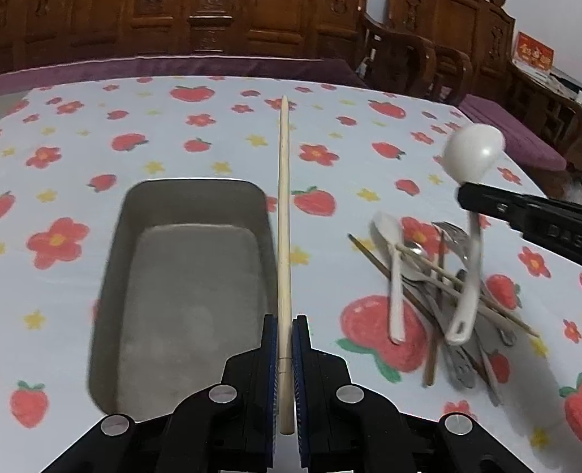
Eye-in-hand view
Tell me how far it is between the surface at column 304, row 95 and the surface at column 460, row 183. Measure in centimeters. The actual distance between the surface at column 304, row 95 and the surface at column 460, row 183 is close to 47.3 cm.
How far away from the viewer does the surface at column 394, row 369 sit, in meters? From where the picture was taken, the surface at column 394, row 369 is about 0.254 m away.
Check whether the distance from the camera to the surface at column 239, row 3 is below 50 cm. no
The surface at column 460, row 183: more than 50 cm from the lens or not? no
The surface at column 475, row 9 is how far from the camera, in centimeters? The surface at column 475, row 9 appears at a camera distance of 118.4 cm.
